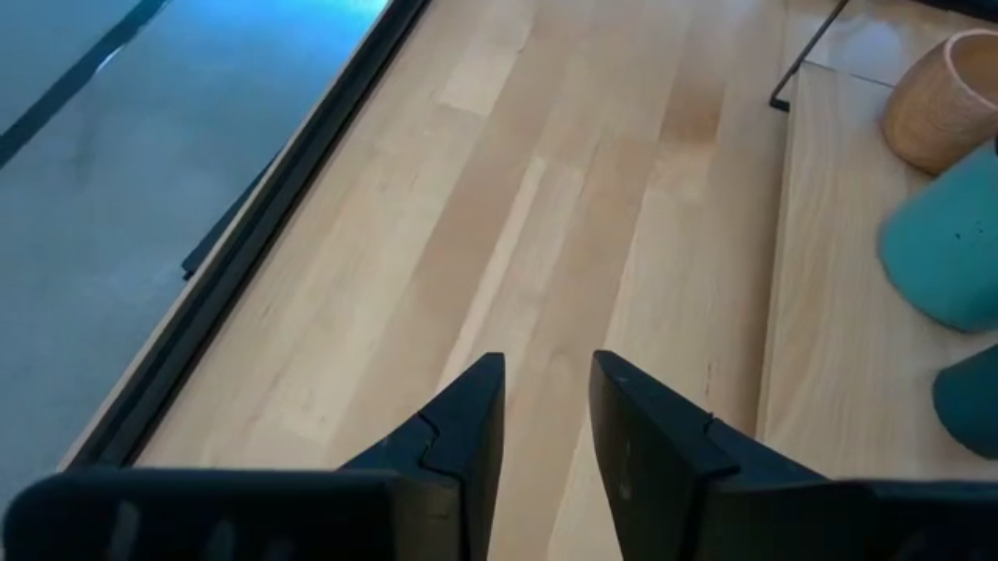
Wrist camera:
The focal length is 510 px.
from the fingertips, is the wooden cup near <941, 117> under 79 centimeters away yep
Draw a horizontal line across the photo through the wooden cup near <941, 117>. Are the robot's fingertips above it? nope
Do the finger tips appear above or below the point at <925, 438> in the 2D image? above
